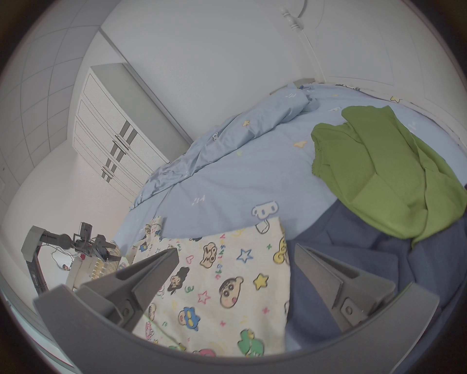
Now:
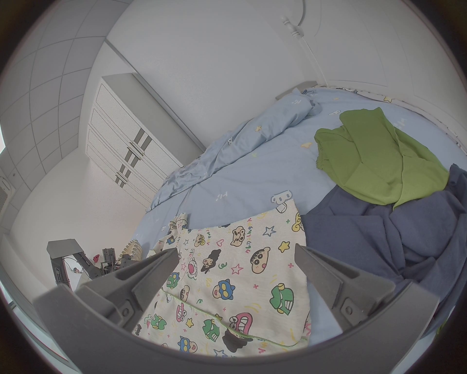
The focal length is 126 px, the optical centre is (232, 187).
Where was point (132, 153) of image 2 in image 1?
[117, 147]
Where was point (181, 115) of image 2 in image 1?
[170, 108]
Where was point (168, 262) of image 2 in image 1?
on the gripper
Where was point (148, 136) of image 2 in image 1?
[134, 130]
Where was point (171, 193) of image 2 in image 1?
[153, 191]
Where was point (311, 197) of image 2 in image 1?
[302, 214]
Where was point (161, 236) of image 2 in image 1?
[137, 239]
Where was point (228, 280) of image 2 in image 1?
[193, 308]
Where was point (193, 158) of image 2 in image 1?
[179, 153]
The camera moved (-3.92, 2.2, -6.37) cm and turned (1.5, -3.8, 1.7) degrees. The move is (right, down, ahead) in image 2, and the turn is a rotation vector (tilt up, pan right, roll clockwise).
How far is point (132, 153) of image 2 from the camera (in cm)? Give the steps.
Same point in image 1: (117, 147)
Lens distortion: too large to triangulate
Depth ≈ 132.7 cm
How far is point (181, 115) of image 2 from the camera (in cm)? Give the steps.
Same point in image 1: (170, 108)
Lens distortion: too large to triangulate
Depth ≈ 145.9 cm
